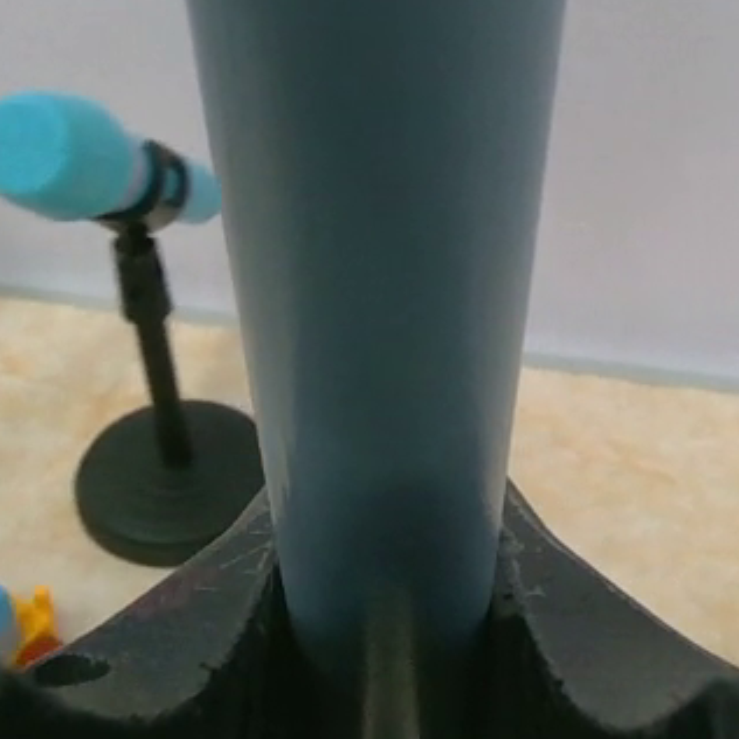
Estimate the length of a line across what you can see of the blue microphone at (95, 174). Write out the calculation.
Physical span ~ 3.8 cm
Endpoints: (87, 218), (108, 113)
Span in the image = sqrt((108 - 87)**2 + (218 - 113)**2) = 107 px
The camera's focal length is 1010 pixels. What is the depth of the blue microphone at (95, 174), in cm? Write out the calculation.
Depth = focal length * physical span / span in the image = 1010 * 3.8 / 107 = 35.9 cm
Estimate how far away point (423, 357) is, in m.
0.072
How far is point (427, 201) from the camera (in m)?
0.064
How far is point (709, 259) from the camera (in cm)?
63.1
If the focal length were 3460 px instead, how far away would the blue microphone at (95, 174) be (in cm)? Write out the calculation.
Depth = focal length * physical span / span in the image = 3460 * 3.8 / 107 = 122.9 cm
